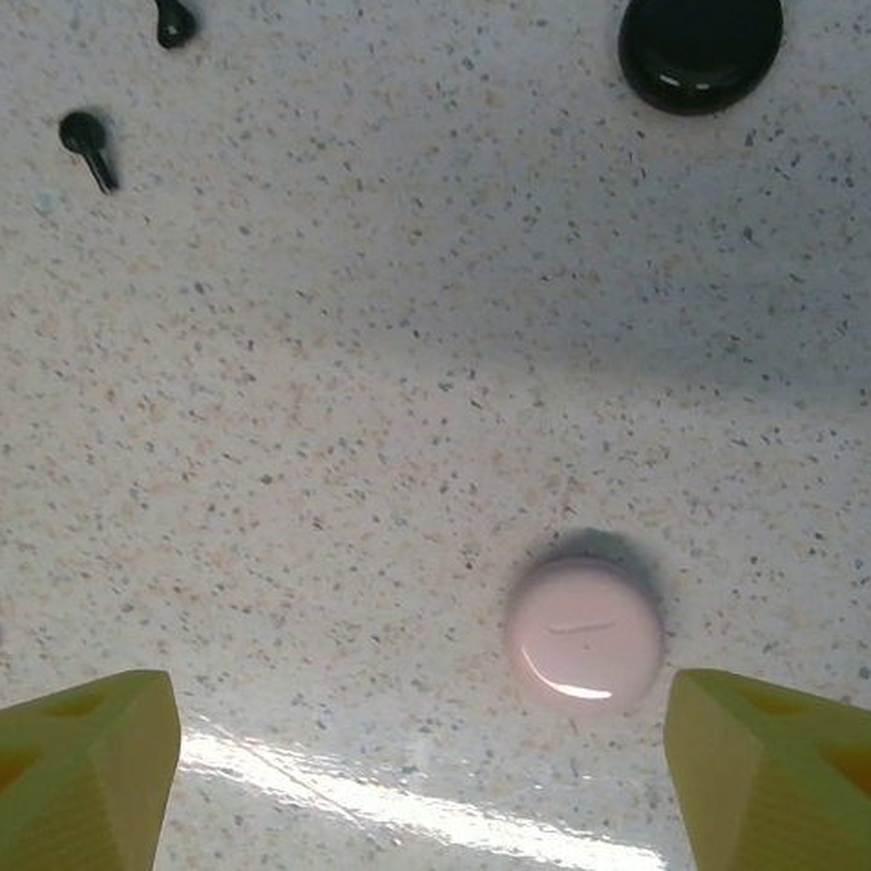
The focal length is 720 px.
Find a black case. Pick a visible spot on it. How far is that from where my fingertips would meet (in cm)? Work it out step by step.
Where the fingertips would meet: pixel (420, 705), depth ≈ 9.3 cm
Black case: pixel (700, 46), depth ≈ 21.9 cm
Ahead = object depth − fingertip depth = 21.9 − 9.3 = 12.6 cm
Right of the fingertips ≈ 8.8 cm
Down from the fingertips ≈ -15.6 cm
Straight-line distance = √(ahead² + right² + down²) = √(12.6² + 8.8² + (-15.6)²) = 21.9 cm
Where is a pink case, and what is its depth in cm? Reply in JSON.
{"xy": [585, 627], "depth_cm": 21.4}
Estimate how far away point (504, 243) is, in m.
0.24
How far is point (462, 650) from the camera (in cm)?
24.0
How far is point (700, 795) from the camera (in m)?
0.08
